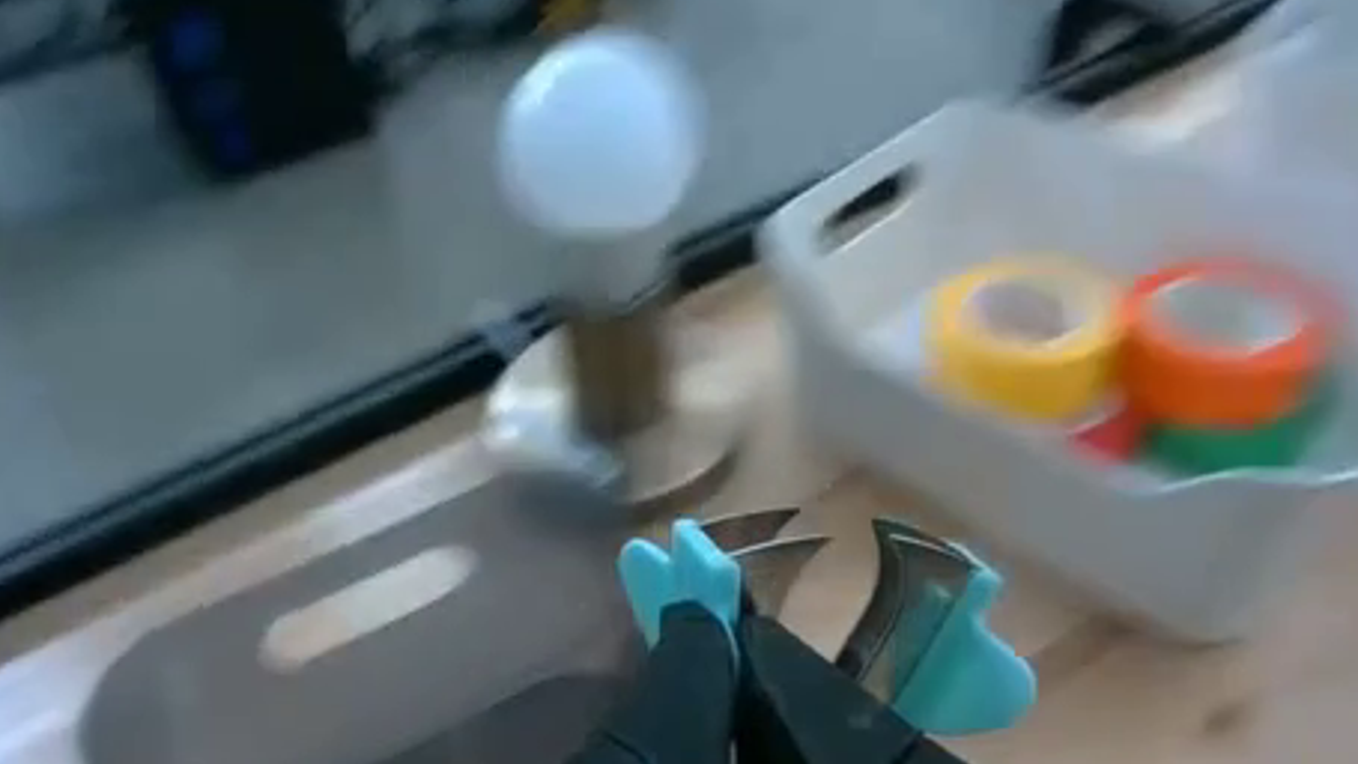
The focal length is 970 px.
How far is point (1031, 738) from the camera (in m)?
0.310
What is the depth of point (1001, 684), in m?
0.136
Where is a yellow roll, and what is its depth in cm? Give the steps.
Position in the image: (1028, 311)
Endpoints: (934, 325), (1114, 347)
Apparent span = √((1114 - 934)² + (347 - 325)²) = 181 px
True span ≈ 6.0 cm
Depth = focal length · true span / apparent span = 970 · 6.0 / 181 = 32.2 cm
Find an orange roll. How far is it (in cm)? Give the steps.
Position in the image: (1225, 314)
Endpoints: (1126, 343), (1329, 343)
Apparent span = 1329 - 1126 = 203 px
True span ≈ 6.5 cm
Depth = focal length · true span / apparent span = 970 · 6.5 / 203 = 31.1 cm
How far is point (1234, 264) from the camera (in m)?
0.353
